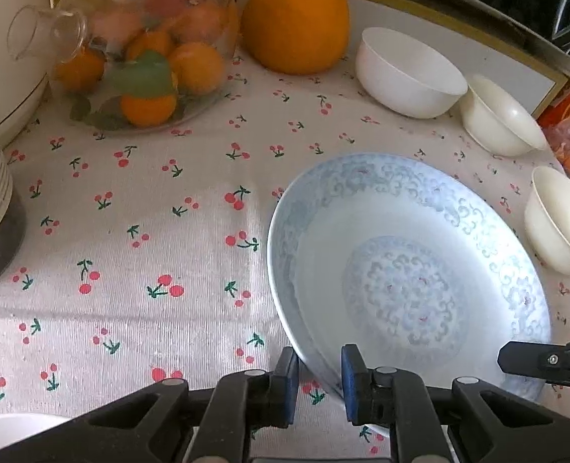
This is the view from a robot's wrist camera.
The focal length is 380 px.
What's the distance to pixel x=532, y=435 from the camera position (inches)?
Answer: ~2 in.
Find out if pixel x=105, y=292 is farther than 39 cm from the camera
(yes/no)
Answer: No.
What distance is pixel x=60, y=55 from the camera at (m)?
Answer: ~0.16 m.
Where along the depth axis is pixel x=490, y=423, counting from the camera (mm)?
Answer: ~63 mm.
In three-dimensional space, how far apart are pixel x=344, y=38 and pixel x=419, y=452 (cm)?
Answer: ~32 cm.
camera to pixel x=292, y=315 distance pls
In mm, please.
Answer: ~156 mm.
